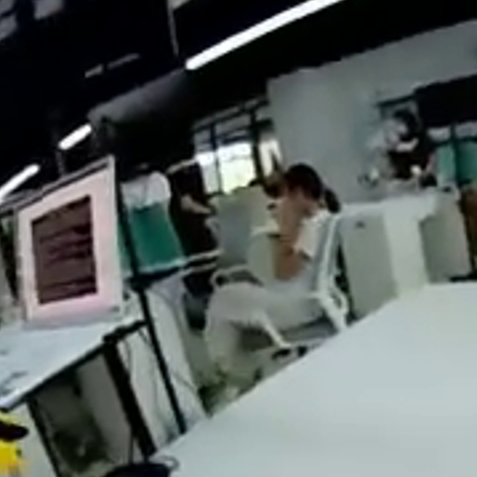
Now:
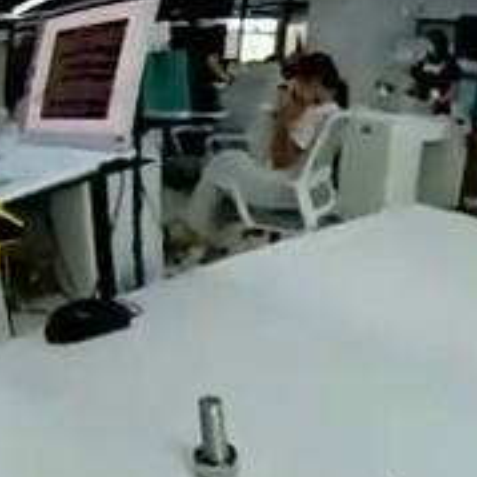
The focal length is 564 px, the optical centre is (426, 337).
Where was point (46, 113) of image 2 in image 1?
[42, 298]
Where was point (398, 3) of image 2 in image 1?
[356, 94]
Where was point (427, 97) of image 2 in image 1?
[410, 175]
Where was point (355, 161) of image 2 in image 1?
[358, 258]
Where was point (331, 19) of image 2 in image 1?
[297, 128]
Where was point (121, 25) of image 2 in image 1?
[85, 202]
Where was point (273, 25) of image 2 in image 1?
[246, 148]
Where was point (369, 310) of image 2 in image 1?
[390, 407]
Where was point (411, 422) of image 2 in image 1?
out of view
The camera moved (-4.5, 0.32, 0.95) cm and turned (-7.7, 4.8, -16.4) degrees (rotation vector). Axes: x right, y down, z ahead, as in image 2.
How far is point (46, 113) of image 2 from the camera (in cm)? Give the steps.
Match in image 1: (42, 298)
Lens distortion: too large to triangulate
Depth ≈ 74.4 cm
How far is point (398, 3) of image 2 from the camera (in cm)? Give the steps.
Match in image 1: (356, 94)
Lens distortion: too large to triangulate
Depth ≈ 567.1 cm
